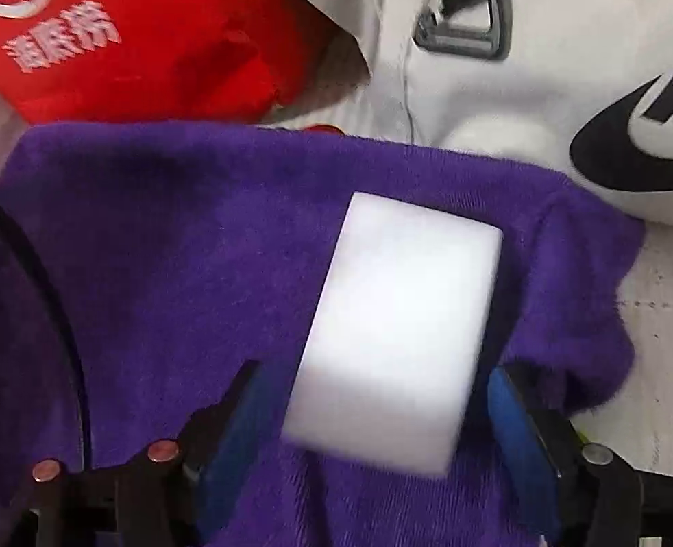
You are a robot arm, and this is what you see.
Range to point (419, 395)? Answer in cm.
approx. 11.4 centimetres

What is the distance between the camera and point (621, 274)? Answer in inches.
approx. 5.6 inches

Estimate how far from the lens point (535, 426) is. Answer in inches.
approx. 3.2 inches

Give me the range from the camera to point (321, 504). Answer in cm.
approx. 13.5 centimetres

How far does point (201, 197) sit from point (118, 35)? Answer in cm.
approx. 9.2 centimetres

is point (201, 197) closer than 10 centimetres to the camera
no

